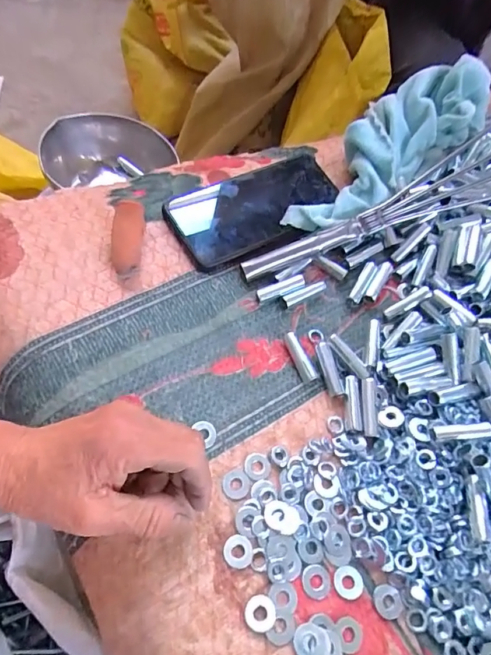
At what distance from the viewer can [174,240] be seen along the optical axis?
15.15 inches

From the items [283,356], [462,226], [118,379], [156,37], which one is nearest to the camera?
[118,379]

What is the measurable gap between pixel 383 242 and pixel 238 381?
18.9cm

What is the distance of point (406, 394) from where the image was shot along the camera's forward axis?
334 mm

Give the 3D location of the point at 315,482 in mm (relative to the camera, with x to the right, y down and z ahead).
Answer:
(49, 108, 313)

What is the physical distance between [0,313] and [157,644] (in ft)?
0.802

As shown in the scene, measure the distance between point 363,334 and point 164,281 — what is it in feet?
0.564

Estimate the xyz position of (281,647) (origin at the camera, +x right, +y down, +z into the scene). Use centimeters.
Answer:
(2.1, 18.8, 26.3)

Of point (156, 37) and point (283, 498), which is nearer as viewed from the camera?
point (283, 498)

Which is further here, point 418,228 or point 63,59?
point 63,59

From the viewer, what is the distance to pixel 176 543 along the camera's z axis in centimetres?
27.7

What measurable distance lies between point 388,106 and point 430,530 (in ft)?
1.220

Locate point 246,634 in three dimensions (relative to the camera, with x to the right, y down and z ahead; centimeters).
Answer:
(0.1, 18.0, 26.3)

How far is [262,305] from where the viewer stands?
371 millimetres

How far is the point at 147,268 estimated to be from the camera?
1.216 feet

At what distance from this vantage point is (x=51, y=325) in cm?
33.1

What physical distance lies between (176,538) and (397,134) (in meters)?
0.392

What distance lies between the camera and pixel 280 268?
0.382 meters

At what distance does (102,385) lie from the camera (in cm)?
31.9

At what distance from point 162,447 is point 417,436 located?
0.189 m

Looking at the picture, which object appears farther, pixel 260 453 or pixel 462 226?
pixel 462 226

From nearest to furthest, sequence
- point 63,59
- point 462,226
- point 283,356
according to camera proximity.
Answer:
point 283,356
point 462,226
point 63,59

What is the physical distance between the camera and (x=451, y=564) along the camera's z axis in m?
0.288
